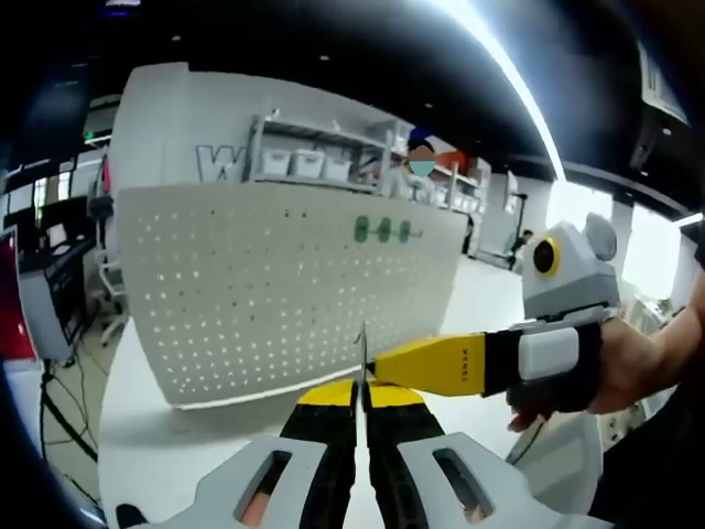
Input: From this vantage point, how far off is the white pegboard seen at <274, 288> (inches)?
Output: About 13.0 inches from the camera.
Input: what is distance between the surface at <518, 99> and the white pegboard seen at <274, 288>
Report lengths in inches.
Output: Around 138.2 inches, point to point.
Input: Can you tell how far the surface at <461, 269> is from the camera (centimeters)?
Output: Estimated at 154.8 centimeters.
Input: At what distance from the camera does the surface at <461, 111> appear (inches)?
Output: Looks like 103.9 inches.
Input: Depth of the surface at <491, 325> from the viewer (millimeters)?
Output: The camera is 772 millimeters from the surface at <491, 325>.
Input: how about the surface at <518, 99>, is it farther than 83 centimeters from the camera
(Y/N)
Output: Y
